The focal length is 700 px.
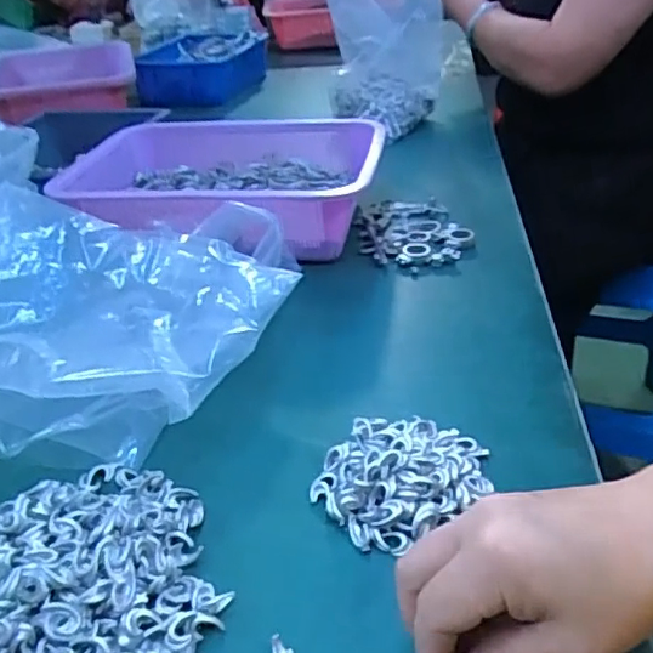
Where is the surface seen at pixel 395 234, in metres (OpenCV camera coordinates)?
(0.067, -0.090, 0.684)

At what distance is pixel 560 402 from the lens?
18.13 inches

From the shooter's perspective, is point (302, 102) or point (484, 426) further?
point (302, 102)

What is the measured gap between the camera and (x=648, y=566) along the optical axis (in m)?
0.262

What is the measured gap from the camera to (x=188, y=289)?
0.509 metres

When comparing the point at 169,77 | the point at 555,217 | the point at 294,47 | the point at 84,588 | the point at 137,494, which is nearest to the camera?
the point at 84,588

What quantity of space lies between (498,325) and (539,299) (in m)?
0.054

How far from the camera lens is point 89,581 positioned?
1.109ft

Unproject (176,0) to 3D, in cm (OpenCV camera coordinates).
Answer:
(-31.6, -68.8, 146.7)

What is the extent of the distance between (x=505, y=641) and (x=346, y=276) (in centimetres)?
39.2

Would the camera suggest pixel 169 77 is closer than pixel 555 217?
No

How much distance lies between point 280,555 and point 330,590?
37 millimetres

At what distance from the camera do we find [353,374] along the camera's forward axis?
1.646ft

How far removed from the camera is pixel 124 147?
0.768 metres

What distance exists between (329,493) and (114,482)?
0.436 ft

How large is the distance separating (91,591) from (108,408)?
0.451 feet

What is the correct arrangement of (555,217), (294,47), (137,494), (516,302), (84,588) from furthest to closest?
(294,47) → (555,217) → (516,302) → (137,494) → (84,588)

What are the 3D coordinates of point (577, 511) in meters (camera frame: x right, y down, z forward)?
(0.100, 0.074, 0.277)

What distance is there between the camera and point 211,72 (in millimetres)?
1146

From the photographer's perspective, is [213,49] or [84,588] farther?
[213,49]

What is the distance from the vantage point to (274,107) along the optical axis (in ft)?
4.002

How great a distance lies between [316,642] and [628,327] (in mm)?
1368

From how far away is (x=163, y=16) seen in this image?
147.0cm
